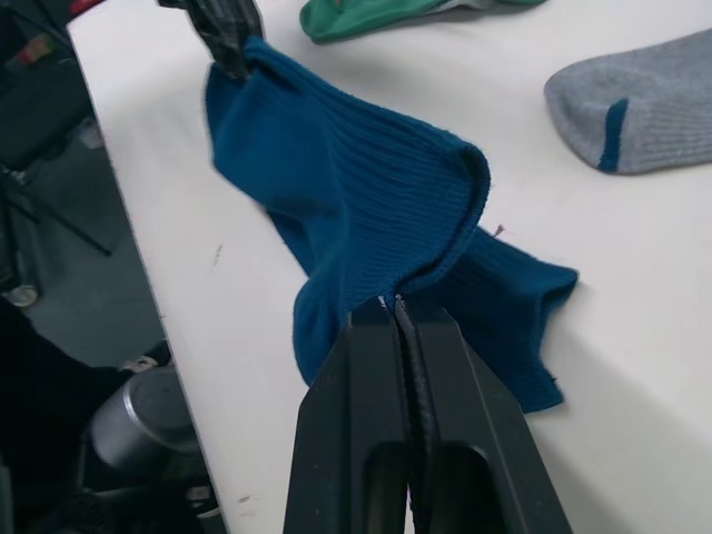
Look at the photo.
The estimated depth of the surface at (126, 397) from the camera is 34.9 centimetres.
A string stretched from the surface at (386, 223) to the surface at (599, 452) would measure 10.7 centimetres.
Of the surface at (599, 452) and the surface at (386, 223), the one farther from the camera is the surface at (599, 452).
Seen from the camera, the surface at (248, 304) lies at a depth of 22.0 centimetres.
The surface at (126, 397) and the surface at (457, 229) sit about 34.8 centimetres from each other.
The front-to-back separation from the surface at (457, 229) back to the surface at (290, 41) is 25.2 centimetres.
From the viewpoint of this photo, the surface at (670, 492) is 13.0 centimetres away.
